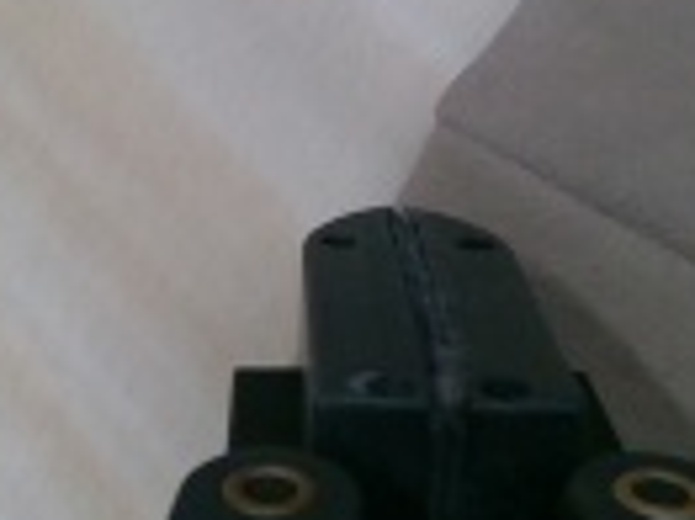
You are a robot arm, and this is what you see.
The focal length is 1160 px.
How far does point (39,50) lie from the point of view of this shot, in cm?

approx. 12.8 cm

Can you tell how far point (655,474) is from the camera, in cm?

approx. 7.3 cm

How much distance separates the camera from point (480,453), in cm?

approx. 7.5 cm

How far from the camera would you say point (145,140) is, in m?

approx. 0.125 m

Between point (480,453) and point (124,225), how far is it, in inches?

approx. 2.3 in

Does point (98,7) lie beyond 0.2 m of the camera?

nope

